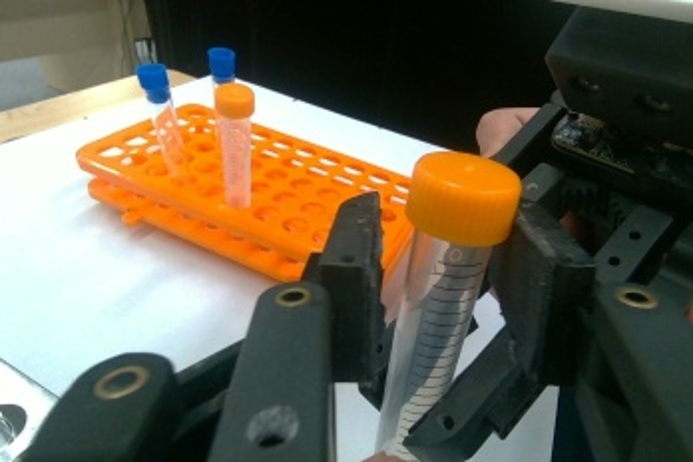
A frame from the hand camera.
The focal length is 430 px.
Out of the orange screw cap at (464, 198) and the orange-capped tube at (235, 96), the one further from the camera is the orange-capped tube.
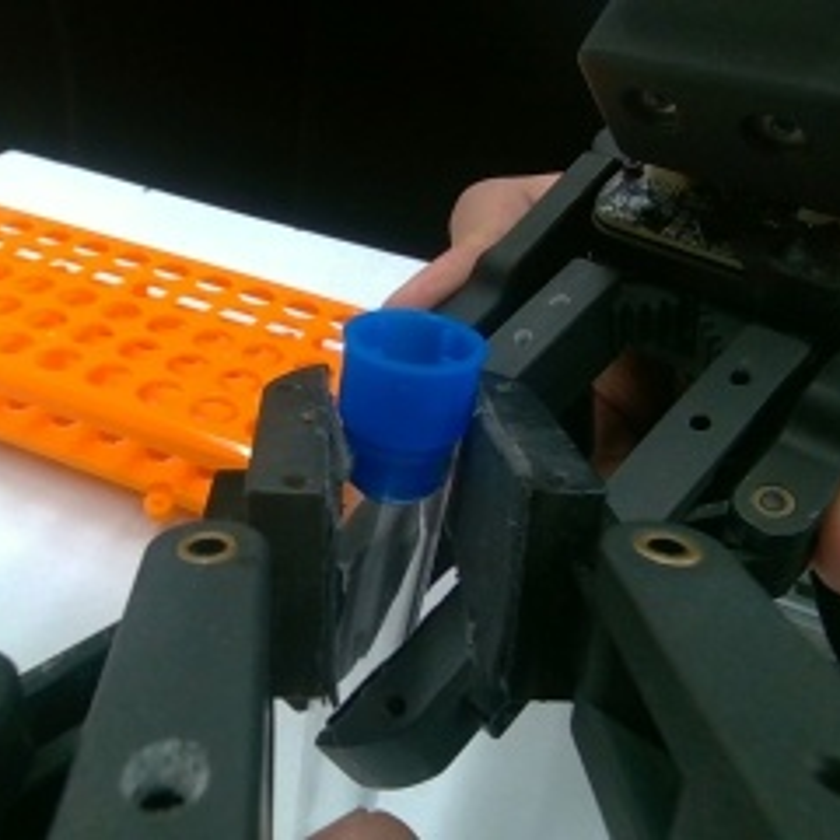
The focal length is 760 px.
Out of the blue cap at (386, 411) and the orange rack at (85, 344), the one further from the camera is the orange rack.
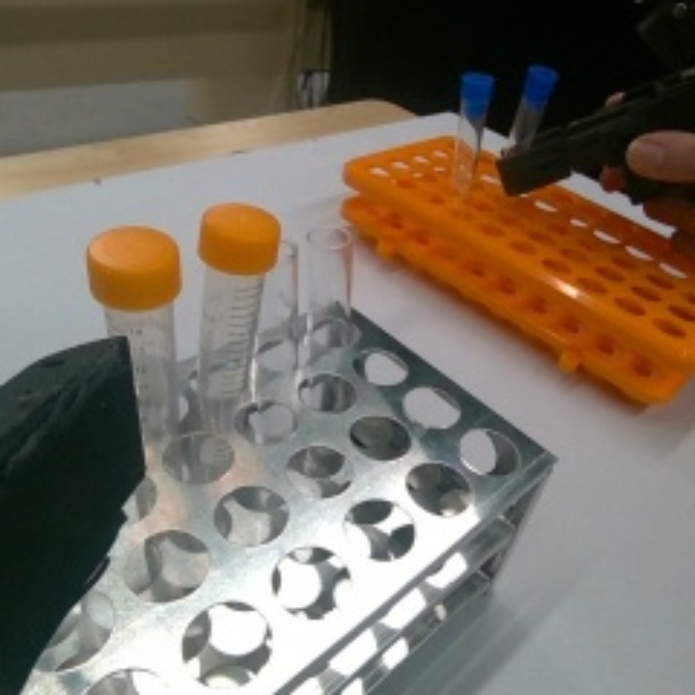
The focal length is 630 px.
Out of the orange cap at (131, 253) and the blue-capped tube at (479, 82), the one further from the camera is the blue-capped tube.
